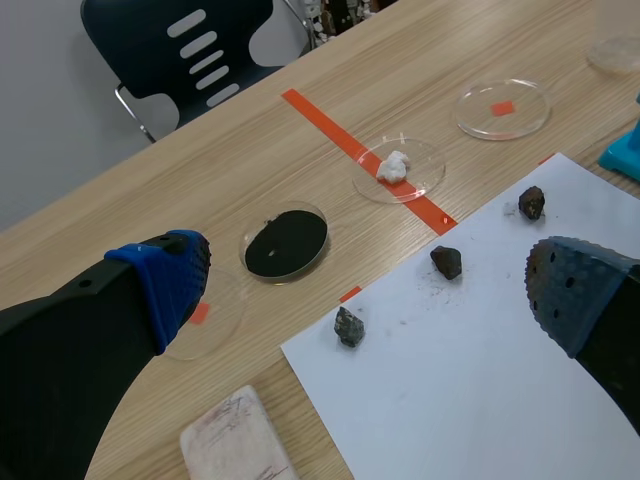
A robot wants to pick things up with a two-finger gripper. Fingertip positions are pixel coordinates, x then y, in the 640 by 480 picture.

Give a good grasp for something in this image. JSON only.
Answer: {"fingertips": [[506, 211], [556, 205]]}

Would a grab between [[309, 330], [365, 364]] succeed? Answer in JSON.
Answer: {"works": false, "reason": "slips"}

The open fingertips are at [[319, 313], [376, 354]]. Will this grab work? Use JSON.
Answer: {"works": true}

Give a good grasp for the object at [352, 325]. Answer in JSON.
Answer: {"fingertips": [[325, 343], [374, 317]]}

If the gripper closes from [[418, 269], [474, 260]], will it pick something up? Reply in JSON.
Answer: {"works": true}

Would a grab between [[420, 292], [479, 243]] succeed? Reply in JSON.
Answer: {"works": true}

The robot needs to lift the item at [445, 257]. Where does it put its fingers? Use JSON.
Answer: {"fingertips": [[427, 278], [466, 250]]}

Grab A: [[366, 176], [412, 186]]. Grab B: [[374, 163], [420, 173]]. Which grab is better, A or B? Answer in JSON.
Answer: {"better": "B", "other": "slips"}

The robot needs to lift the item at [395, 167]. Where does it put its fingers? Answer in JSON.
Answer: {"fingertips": [[374, 166], [418, 174]]}

